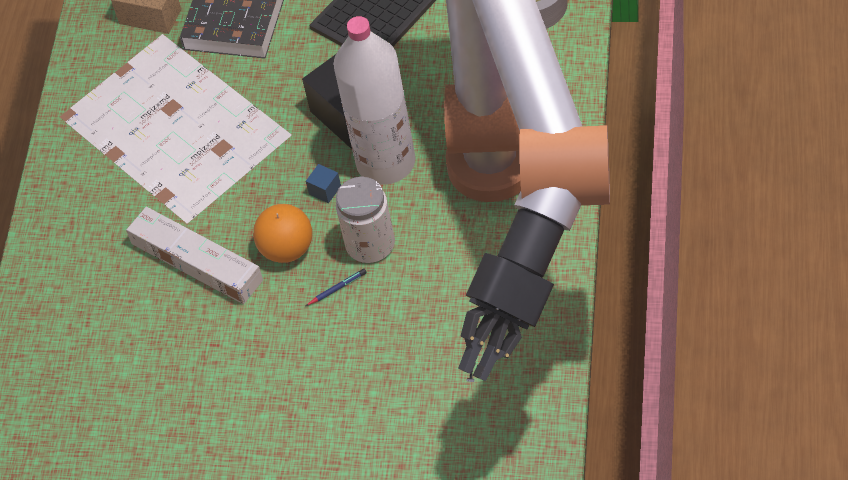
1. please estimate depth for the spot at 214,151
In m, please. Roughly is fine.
3.1
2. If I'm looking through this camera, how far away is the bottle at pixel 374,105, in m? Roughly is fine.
2.9
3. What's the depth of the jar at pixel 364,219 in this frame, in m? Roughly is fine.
2.9
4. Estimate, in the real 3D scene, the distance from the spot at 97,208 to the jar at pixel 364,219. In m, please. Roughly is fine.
0.4
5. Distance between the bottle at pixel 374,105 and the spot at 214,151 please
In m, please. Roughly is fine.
0.3
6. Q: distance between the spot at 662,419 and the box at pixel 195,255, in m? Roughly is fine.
0.7
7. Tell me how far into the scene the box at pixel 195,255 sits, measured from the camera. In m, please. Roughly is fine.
3.0
